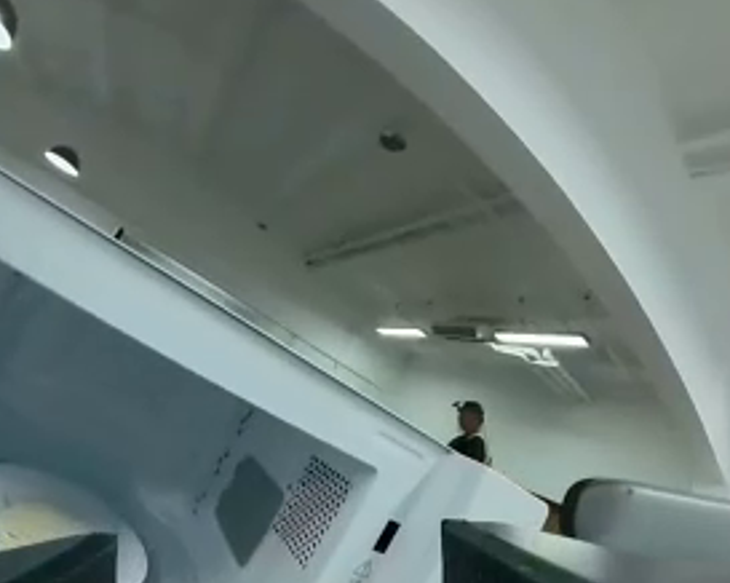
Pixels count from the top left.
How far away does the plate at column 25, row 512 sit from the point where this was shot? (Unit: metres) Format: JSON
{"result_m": 0.194}
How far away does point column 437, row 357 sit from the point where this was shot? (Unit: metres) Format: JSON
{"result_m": 6.754}
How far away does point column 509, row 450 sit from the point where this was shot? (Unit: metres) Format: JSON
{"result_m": 5.086}
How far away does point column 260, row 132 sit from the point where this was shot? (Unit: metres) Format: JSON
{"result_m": 4.133}
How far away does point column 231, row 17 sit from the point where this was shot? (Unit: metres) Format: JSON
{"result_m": 2.861}
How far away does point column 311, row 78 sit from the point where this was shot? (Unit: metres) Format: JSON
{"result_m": 3.224}
